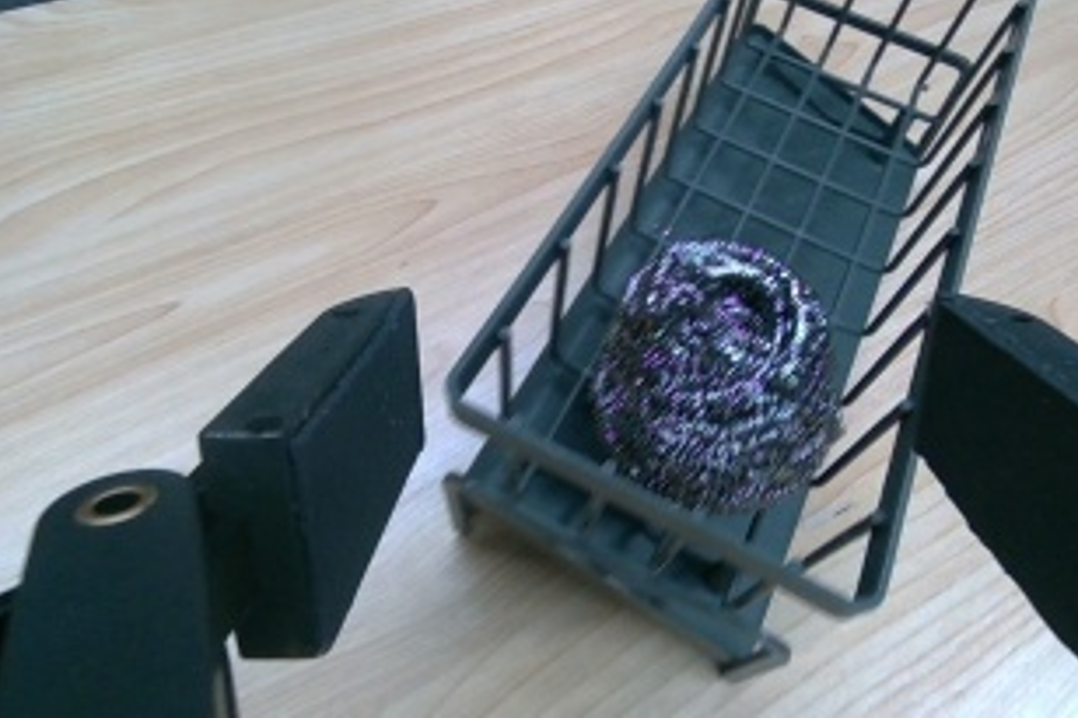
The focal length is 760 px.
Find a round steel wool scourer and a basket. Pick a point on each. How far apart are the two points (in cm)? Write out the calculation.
Round steel wool scourer: at (715, 401), depth ≈ 16.3 cm
Basket: at (803, 148), depth ≈ 28.6 cm
Offset in the image plane ≈ 9.4 cm
Depth offset = 28.6 - 16.3 = 12.3 cm
Distance = sqrt(offset in the image plane^2 + depth offset^2) = sqrt(9.4^2 + 12.3^2) = 15.5 cm
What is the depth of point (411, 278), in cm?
27.8
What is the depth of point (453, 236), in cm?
29.0
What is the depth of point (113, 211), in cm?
27.7
